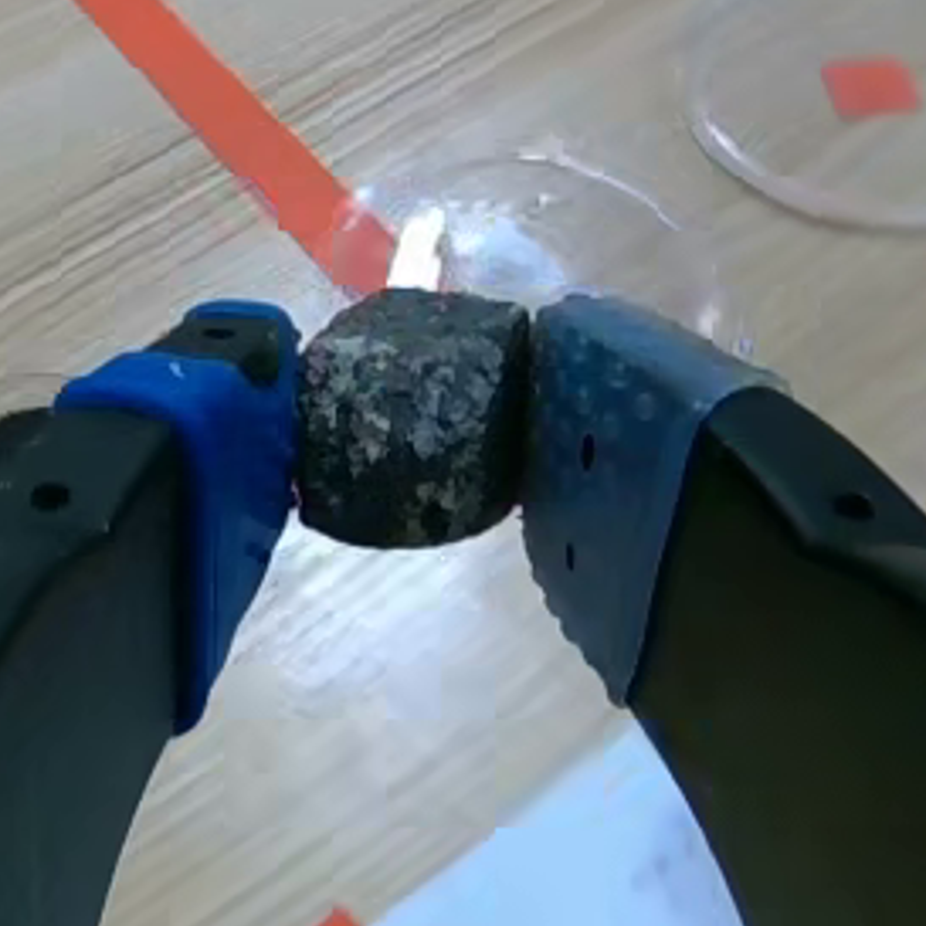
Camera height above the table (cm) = 26.0
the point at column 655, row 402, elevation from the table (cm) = 16.3
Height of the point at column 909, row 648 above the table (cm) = 17.8
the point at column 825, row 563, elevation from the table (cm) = 17.4
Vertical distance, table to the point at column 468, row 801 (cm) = 0.0
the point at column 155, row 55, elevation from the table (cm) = 0.0
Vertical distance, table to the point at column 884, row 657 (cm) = 17.5
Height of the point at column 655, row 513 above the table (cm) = 15.6
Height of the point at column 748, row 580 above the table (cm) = 16.4
